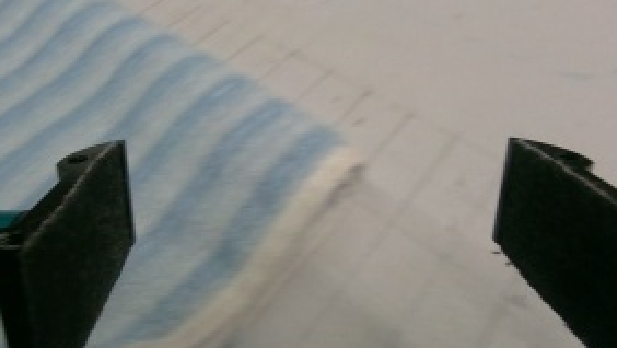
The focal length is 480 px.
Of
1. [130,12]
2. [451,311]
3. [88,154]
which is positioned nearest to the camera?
[88,154]

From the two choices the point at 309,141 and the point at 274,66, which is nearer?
the point at 309,141

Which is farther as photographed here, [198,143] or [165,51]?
[165,51]

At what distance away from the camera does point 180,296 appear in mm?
137

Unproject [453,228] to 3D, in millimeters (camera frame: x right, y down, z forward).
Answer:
(47, 17, 160)

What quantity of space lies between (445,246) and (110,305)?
10.3 centimetres

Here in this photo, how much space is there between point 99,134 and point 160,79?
3.6cm

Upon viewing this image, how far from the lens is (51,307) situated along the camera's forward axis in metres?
0.067

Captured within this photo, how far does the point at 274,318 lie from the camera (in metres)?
0.138

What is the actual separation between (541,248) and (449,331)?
5.9 centimetres

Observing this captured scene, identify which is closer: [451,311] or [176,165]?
[451,311]

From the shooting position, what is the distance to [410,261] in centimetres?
15.2

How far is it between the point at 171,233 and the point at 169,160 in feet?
0.099

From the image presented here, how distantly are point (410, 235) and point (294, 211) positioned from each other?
0.125 ft

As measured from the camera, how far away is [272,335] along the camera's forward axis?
0.444 ft

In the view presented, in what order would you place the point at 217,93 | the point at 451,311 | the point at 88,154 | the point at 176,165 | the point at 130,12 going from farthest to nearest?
the point at 130,12, the point at 217,93, the point at 176,165, the point at 451,311, the point at 88,154

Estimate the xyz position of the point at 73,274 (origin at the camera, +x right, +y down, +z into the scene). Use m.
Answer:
(-0.038, 0.016, 0.074)

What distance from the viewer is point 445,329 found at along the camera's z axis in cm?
14.0

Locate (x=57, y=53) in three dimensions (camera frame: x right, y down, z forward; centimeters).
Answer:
(-11.2, -5.4, 20.1)

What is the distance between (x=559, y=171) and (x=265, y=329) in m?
0.087

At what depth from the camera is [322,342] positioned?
0.135 meters

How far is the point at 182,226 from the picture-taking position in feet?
0.495

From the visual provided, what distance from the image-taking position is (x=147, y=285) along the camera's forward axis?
0.138 metres
